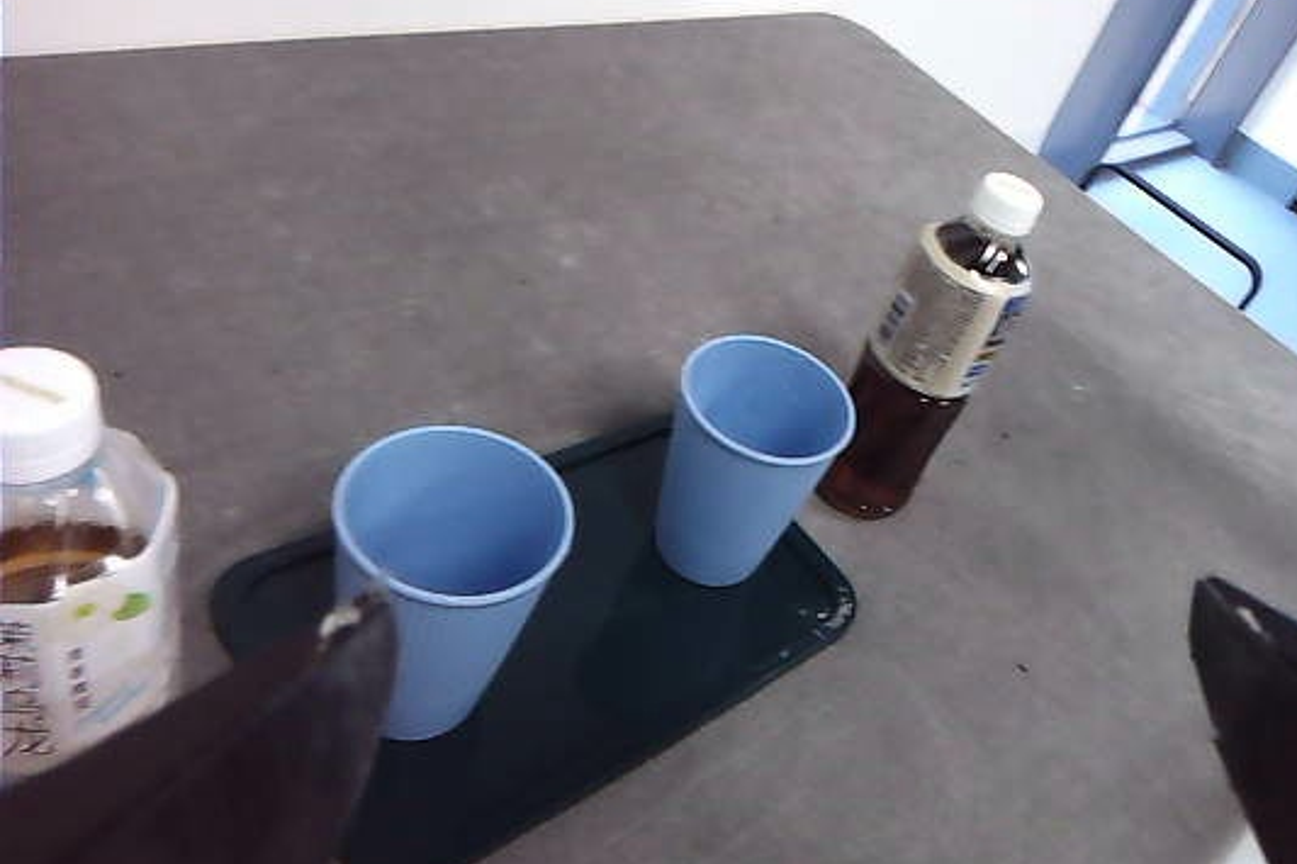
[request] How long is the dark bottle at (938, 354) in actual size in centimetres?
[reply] 20.9
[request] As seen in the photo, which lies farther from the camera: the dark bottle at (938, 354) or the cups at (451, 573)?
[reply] dark bottle
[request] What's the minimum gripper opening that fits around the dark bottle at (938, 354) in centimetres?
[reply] 6.0
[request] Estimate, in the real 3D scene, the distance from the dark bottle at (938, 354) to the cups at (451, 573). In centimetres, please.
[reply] 25.1
